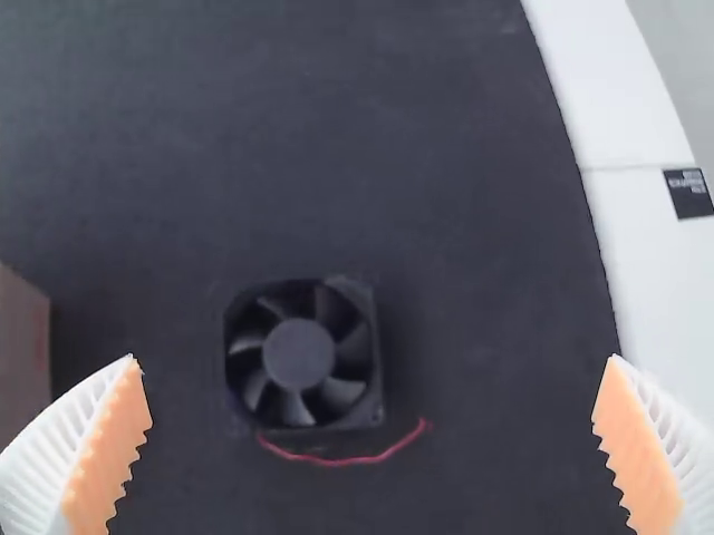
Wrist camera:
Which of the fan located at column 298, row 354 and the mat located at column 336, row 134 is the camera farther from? My answer is the mat.
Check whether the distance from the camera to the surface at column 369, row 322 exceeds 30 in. no
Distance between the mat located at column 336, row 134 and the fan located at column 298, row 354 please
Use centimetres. Best guess: 17.3 cm.
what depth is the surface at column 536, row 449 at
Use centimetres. The camera is 37.2 cm from the surface at column 536, row 449.
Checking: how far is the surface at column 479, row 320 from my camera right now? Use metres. Estimated at 0.398 m.
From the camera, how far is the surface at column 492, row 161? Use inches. It's roughly 17.2 in from the lens.
